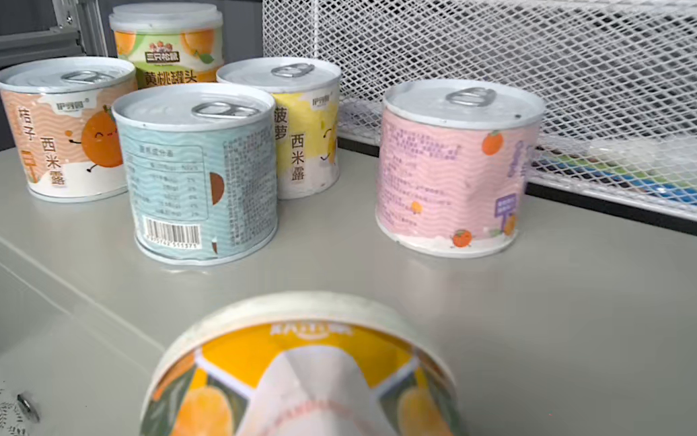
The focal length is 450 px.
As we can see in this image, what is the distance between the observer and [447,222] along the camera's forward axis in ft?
0.707

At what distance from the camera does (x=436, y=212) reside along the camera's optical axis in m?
0.215

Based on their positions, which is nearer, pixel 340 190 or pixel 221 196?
pixel 221 196

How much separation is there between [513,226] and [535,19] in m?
0.127

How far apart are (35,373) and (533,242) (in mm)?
318

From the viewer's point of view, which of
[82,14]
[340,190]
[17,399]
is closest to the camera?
[340,190]

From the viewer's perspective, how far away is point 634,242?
242 millimetres

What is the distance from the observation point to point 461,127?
0.643 feet

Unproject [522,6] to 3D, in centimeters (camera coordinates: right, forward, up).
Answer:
(9.9, 27.8, 11.5)

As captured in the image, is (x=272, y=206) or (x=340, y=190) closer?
(x=272, y=206)

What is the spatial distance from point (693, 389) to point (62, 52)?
29.86 inches

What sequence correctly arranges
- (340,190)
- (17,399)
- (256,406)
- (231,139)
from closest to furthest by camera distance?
(256,406), (231,139), (340,190), (17,399)

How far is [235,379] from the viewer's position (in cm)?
7.2

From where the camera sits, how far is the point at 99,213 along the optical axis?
24.4 centimetres

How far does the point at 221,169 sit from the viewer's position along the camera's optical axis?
191 millimetres

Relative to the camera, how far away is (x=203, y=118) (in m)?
0.200

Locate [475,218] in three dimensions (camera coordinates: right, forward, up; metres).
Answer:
(0.057, 0.215, 0.000)

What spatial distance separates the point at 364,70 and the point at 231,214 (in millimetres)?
183

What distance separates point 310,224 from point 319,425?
18.8 cm

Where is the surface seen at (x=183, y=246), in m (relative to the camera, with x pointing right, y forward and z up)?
(-0.076, 0.201, -0.012)

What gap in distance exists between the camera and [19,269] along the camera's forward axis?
8.65 inches

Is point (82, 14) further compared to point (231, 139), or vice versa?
point (82, 14)

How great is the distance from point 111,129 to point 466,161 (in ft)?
0.634
